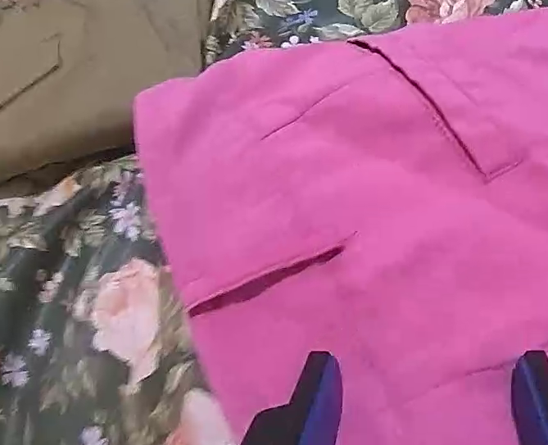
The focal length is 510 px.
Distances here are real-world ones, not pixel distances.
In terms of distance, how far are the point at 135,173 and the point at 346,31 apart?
0.147 m

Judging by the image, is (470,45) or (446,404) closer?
(446,404)

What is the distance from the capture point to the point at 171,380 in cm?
15.3

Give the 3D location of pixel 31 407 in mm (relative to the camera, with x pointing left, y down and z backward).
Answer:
(109, 74, -188)

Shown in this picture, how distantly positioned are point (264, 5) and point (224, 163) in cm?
19.5

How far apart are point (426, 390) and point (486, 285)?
33mm

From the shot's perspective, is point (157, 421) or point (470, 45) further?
point (470, 45)

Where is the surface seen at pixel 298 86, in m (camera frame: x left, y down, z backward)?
(-0.007, -0.047, -0.172)

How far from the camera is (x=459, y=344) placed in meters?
0.111

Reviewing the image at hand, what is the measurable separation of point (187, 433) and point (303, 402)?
60mm

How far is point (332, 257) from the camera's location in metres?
0.132

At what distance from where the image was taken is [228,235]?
0.143 meters

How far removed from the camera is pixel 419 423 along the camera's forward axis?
101mm

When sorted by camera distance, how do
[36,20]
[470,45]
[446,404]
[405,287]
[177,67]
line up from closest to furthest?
1. [446,404]
2. [405,287]
3. [470,45]
4. [177,67]
5. [36,20]

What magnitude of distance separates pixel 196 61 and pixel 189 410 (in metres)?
0.197

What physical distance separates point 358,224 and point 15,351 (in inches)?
6.62

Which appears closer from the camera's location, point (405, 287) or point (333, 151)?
point (405, 287)

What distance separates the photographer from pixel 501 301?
0.116 meters

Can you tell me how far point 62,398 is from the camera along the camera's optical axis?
17.8 cm

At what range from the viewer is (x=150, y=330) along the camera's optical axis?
18.0 cm

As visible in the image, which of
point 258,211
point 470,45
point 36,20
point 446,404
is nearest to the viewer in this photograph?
point 446,404

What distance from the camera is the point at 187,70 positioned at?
0.875ft

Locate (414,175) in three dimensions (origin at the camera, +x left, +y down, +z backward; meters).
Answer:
(-0.042, -0.014, -0.145)
